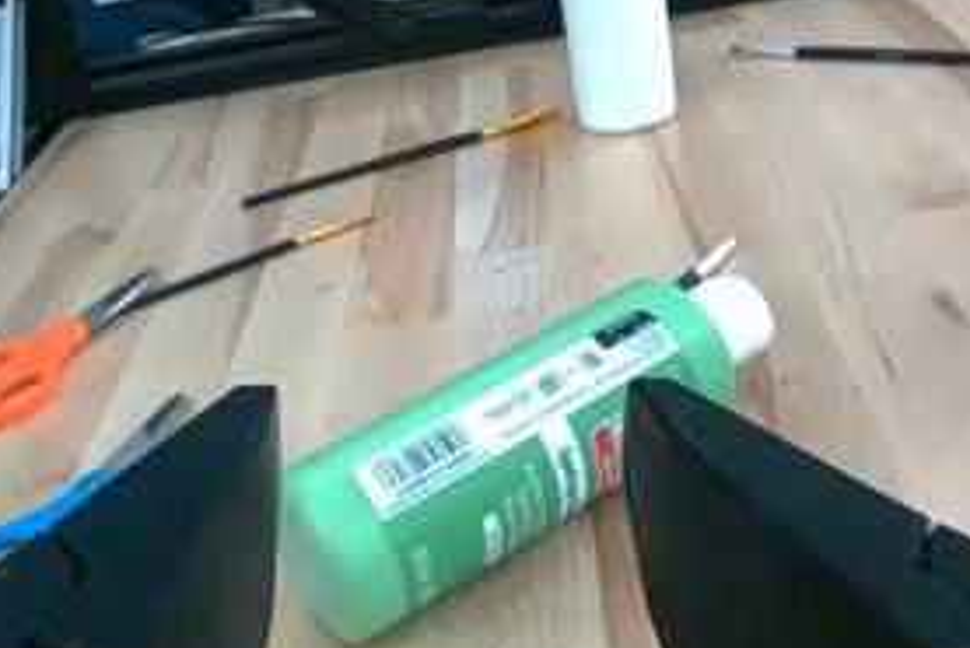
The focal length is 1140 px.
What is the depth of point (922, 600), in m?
0.065
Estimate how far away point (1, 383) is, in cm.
46.0
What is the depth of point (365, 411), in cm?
40.3
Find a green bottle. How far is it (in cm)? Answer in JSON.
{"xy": [516, 464], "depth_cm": 30.2}
